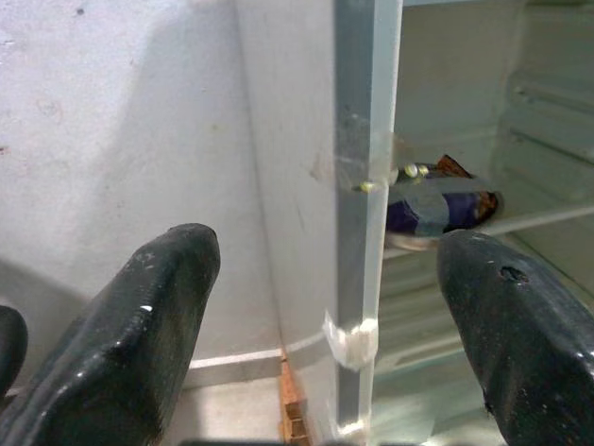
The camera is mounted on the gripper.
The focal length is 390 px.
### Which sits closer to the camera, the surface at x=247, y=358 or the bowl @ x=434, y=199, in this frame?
The bowl @ x=434, y=199

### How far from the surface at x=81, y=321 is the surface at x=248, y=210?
67 centimetres

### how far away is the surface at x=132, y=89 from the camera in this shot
58 centimetres

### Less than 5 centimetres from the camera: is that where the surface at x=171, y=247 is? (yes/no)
No

